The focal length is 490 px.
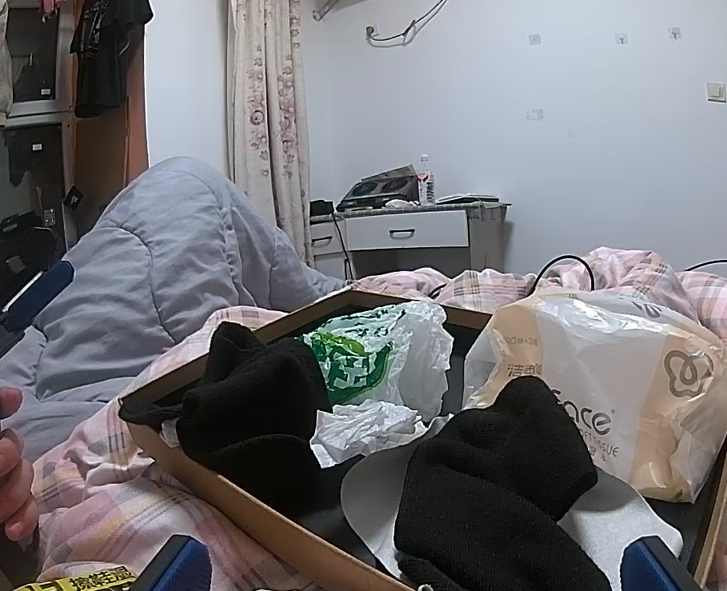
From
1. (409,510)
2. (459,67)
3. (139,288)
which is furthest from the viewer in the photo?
(459,67)

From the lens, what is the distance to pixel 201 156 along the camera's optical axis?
200.5 centimetres

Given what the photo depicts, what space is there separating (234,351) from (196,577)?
183 mm

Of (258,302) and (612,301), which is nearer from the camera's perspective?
(612,301)

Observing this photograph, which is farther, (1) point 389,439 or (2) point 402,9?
(2) point 402,9

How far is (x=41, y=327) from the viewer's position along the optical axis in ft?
1.703

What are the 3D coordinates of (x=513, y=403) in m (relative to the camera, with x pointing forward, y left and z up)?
(0.226, -0.072, -0.051)

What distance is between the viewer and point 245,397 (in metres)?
0.216

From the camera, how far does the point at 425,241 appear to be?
6.703 ft

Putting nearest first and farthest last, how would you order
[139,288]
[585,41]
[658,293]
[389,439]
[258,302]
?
1. [389,439]
2. [658,293]
3. [139,288]
4. [258,302]
5. [585,41]

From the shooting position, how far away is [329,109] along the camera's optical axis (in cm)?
270.8

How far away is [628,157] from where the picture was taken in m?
1.909

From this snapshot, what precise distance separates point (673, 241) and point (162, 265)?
2041mm

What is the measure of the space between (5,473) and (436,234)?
191.3 centimetres

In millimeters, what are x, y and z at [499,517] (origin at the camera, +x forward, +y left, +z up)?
(163, -50, -80)

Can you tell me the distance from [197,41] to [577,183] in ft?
5.921

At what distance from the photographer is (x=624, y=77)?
1.843m

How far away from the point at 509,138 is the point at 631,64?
2.285ft

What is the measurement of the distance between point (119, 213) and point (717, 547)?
73.7 centimetres

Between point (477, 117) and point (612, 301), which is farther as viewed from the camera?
point (477, 117)

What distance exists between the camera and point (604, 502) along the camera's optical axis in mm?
183

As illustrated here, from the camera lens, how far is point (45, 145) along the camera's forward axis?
6.591ft

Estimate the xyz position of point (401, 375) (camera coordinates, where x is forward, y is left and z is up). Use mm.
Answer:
(258, -20, -42)
